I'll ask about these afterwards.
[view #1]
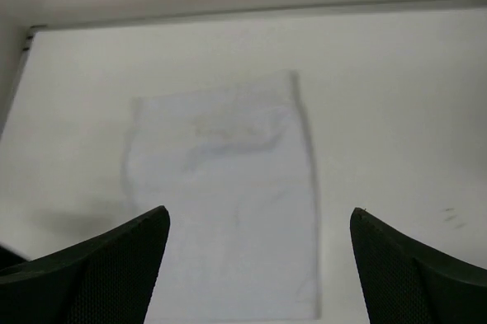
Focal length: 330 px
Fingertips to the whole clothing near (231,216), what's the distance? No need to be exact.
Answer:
317 mm
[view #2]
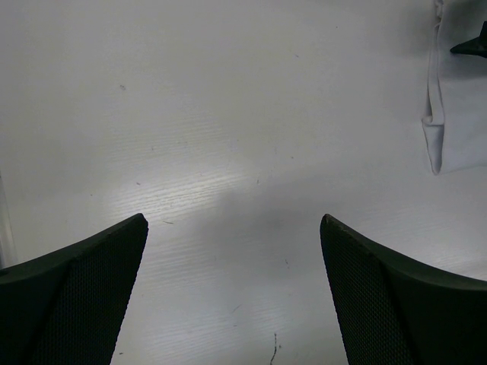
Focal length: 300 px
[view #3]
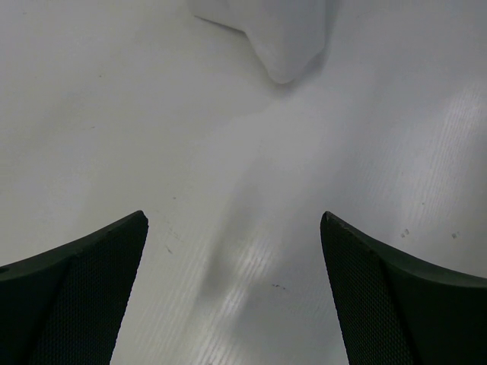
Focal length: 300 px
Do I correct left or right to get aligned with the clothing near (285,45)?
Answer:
Right
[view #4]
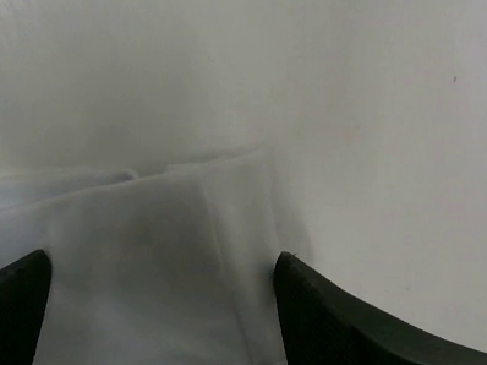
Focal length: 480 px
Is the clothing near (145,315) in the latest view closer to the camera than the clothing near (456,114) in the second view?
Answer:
Yes
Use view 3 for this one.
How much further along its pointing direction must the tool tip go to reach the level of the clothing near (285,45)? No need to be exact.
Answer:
175 mm
